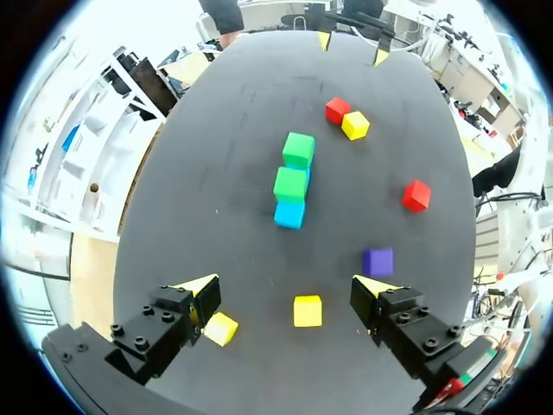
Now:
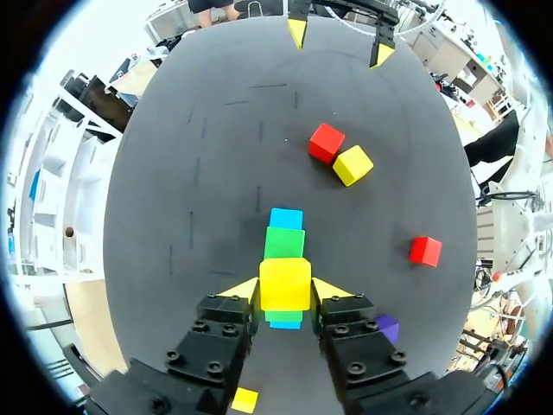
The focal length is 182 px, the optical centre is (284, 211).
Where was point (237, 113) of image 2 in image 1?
[278, 91]
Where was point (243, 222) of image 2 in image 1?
[271, 153]
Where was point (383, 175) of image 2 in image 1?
[382, 138]
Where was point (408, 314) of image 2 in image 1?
[406, 260]
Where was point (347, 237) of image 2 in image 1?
[349, 173]
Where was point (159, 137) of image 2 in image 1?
[216, 100]
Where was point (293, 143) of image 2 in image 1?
[315, 112]
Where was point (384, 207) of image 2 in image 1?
[381, 159]
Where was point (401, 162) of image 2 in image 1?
[397, 134]
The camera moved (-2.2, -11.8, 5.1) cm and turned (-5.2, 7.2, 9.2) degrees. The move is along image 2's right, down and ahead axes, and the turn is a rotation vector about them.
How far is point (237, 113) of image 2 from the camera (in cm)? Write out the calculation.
Match in image 1: (278, 91)
Lens distortion: too large to triangulate
Estimated depth ≈ 22.6 cm
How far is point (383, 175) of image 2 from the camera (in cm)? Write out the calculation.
Match in image 1: (382, 138)
Lens distortion: too large to triangulate
Estimated depth ≈ 20.6 cm
